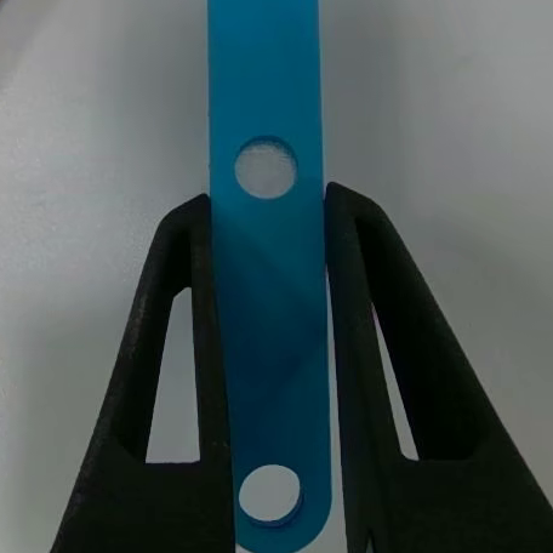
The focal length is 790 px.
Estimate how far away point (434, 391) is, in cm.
10.1
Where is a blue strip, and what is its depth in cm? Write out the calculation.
Location: (263, 24)
Opposite edges: (208, 187), (325, 184)
Span in the image = √((325 - 208)² + (187 - 184)²) = 117 px
Actual span ≈ 1.9 cm
Depth = focal length · actual span / span in the image = 790 · 1.9 / 117 = 12.8 cm
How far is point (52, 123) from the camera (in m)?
0.144
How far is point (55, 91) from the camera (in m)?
0.145
